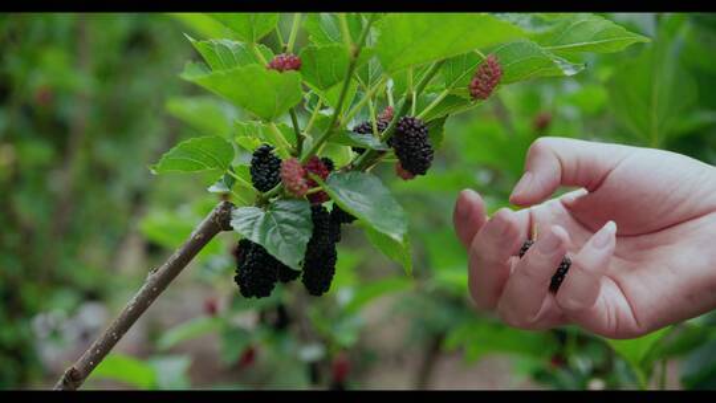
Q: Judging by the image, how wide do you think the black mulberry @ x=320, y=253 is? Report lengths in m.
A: 0.014 m.
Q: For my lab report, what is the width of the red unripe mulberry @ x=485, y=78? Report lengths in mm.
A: 11 mm.
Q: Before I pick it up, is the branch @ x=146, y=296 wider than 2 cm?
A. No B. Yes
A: A
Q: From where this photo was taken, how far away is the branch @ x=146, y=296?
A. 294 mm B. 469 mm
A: B
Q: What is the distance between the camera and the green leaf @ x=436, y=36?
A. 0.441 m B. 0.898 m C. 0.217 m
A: A
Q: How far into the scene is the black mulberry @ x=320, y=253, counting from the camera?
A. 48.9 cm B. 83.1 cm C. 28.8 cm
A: A
